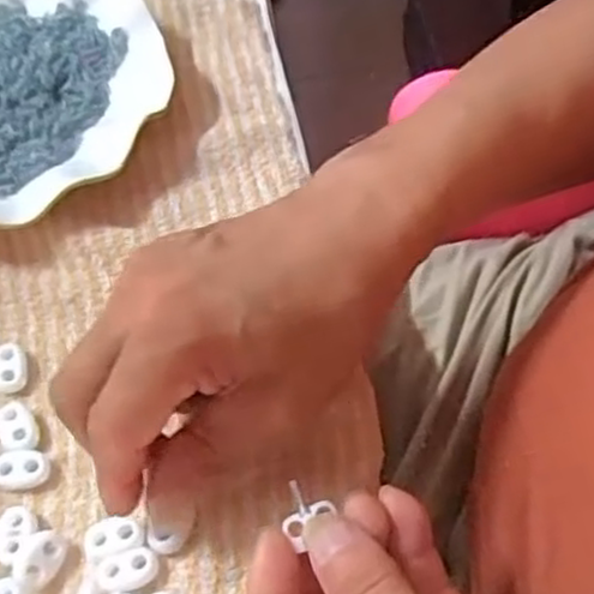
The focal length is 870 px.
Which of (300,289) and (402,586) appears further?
(300,289)

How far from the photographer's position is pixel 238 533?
31.9cm

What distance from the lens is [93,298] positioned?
1.270 feet

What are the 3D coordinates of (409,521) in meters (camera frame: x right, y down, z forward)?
(0.036, 0.072, 0.274)

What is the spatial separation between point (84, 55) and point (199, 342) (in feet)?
0.813

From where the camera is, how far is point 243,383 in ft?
0.912

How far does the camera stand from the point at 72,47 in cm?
45.7

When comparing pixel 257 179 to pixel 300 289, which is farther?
pixel 257 179

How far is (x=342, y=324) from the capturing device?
0.935ft

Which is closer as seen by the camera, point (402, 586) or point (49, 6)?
point (402, 586)

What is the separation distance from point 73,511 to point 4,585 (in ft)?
0.124

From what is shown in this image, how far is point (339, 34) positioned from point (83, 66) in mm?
934

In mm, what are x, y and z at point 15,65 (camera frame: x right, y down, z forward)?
(-144, -118, 456)

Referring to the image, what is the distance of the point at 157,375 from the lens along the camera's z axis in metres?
0.266

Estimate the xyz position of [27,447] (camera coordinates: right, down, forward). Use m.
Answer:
(-0.107, 0.060, 0.342)

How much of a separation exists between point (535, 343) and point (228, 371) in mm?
126

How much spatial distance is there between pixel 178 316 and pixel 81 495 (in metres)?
0.113

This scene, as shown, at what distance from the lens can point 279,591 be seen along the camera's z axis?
261mm

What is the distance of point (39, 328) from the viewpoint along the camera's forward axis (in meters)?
0.382

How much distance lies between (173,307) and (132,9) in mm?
257

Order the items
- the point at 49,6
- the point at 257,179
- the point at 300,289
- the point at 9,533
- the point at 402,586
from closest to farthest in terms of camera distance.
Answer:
the point at 402,586
the point at 300,289
the point at 9,533
the point at 257,179
the point at 49,6

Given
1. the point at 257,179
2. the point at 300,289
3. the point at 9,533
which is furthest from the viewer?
the point at 257,179

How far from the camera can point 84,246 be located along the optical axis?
1.304ft
